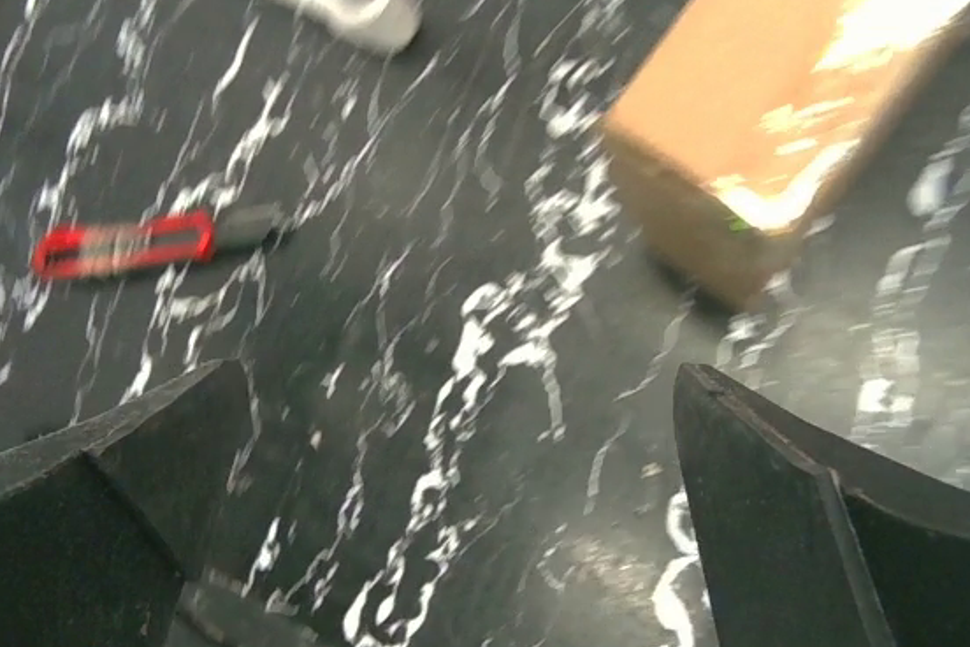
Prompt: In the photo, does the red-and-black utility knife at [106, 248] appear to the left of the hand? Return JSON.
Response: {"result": true}

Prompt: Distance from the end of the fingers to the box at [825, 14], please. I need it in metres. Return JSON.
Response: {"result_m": 0.141}

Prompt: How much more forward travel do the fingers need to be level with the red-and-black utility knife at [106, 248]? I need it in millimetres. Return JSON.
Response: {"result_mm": 249}

